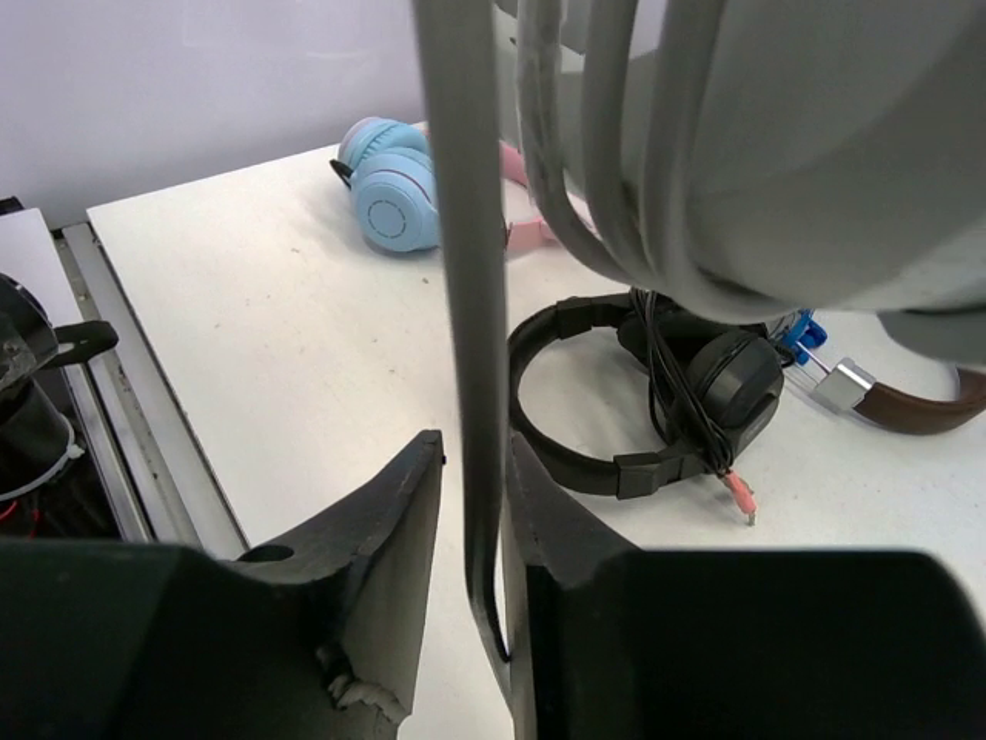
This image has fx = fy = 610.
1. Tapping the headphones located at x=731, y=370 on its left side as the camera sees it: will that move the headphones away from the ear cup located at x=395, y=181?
Yes.
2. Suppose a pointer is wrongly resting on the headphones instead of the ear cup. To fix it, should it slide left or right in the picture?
Left.
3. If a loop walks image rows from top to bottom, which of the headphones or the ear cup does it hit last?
The headphones.
